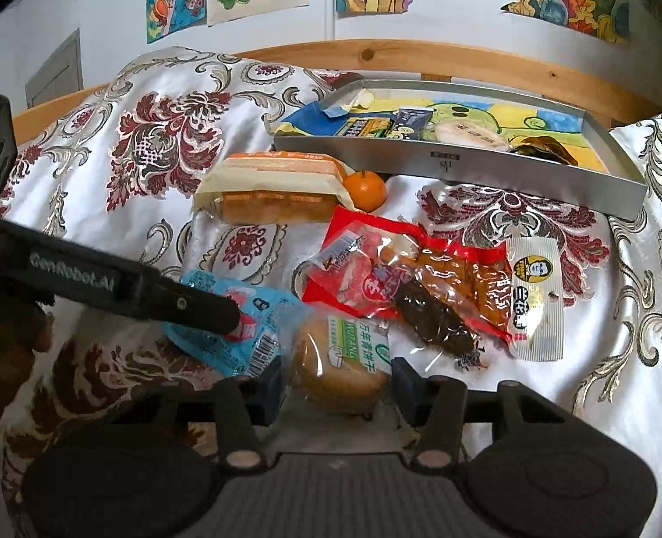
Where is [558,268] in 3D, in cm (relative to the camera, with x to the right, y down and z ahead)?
(14.9, -0.2, 17.6)

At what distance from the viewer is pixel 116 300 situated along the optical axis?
0.102 meters

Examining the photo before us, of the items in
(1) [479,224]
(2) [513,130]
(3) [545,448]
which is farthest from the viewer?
(2) [513,130]

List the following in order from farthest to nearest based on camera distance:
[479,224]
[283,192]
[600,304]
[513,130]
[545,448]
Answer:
[513,130]
[283,192]
[479,224]
[600,304]
[545,448]

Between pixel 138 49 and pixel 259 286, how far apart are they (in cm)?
92.3

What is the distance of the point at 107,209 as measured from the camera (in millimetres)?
267

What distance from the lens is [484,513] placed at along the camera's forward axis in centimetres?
3.6

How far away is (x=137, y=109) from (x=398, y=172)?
310 millimetres

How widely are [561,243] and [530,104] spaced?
11.95 inches

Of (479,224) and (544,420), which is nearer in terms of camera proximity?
(544,420)

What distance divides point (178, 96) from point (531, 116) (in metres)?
0.462

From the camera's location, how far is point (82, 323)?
17.3cm

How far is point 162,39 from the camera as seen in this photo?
0.604 metres

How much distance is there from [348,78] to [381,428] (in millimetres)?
476

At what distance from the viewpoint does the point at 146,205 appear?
0.864 ft

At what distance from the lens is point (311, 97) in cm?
38.1

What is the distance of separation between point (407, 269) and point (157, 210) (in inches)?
8.69

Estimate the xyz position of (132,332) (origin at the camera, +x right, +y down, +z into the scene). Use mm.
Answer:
(-138, 42, 192)

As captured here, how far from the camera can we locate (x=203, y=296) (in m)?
0.145

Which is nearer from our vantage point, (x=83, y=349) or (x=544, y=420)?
(x=544, y=420)

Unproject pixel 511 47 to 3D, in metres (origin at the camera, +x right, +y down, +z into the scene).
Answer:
(0.285, -0.363, 0.372)

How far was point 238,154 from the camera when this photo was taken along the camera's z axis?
269mm

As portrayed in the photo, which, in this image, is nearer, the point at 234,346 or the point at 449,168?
the point at 234,346
